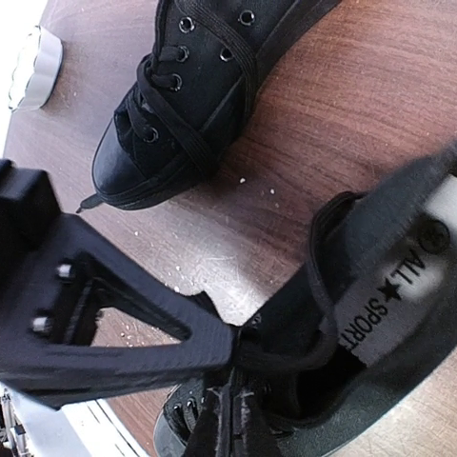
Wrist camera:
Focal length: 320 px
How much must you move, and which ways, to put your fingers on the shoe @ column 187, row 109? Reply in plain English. Reaching the shoe @ column 187, row 109 means the fingers travel 2.3 centimetres to the left, 7.9 centimetres up and 11.1 centimetres forward.
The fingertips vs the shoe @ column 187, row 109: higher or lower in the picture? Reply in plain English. In the picture, the fingertips appear lower than the shoe @ column 187, row 109.
